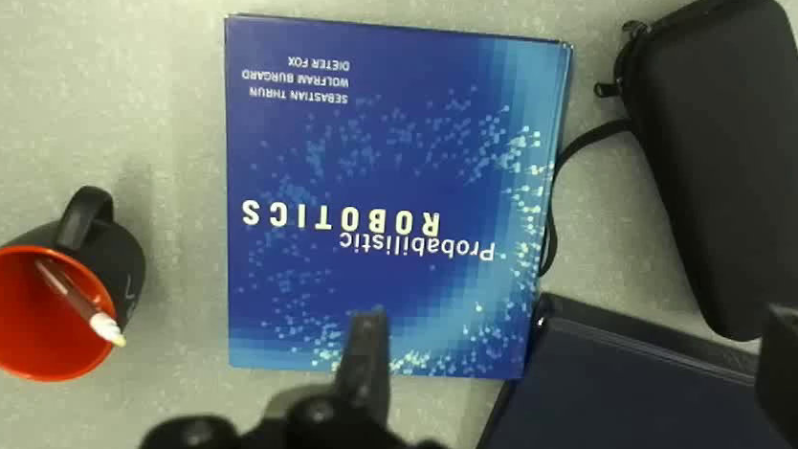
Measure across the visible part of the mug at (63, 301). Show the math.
Physical size: about 8.7 cm
Edges: (17, 236), (105, 360)
Apparent size = sqrt((105 - 17)^2 + (360 - 236)^2) = 152 px
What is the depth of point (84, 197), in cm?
41.4
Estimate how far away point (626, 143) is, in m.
0.473
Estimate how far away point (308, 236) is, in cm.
45.5
